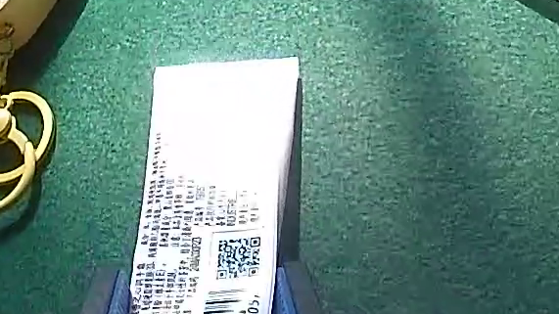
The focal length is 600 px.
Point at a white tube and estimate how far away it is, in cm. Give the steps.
Location: (213, 254)
Endpoints: (133, 264), (275, 280)
Apparent size = sqrt((275 - 133)**2 + (280 - 264)**2) = 143 px
Physical size ~ 2.9 cm
Distance from the camera = focal length * physical size / apparent size = 600 * 2.9 / 143 = 12.2 cm
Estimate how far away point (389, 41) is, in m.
0.150
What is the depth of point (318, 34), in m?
0.158
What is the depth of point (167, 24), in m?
0.174
